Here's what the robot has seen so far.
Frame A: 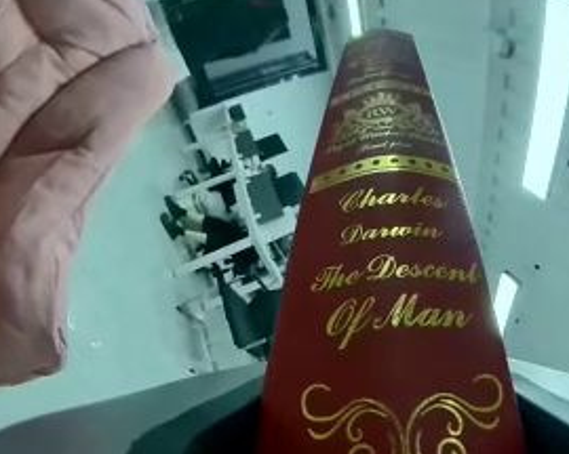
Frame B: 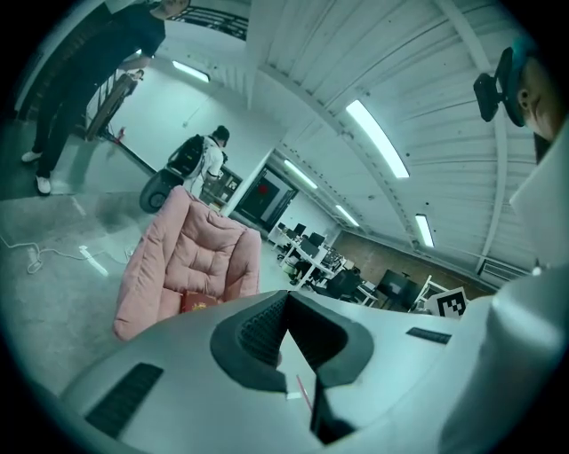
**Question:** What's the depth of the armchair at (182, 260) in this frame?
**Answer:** ~0.58 m

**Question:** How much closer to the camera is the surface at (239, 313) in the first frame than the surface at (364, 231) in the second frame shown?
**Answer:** 2.44 m

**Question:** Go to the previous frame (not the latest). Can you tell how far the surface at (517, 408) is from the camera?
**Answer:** ~0.06 m

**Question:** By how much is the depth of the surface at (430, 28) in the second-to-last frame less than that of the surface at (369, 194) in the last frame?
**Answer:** 0.58 m

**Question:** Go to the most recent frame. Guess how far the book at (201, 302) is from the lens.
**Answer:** ~0.52 m

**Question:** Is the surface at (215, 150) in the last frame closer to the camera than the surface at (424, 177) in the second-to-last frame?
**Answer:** no

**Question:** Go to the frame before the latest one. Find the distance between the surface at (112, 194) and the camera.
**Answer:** ~2.25 m

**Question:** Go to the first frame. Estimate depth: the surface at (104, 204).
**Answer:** ~2.09 m

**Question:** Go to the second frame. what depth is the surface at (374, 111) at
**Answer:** ~1.21 m

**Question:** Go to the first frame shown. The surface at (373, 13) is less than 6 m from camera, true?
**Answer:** yes

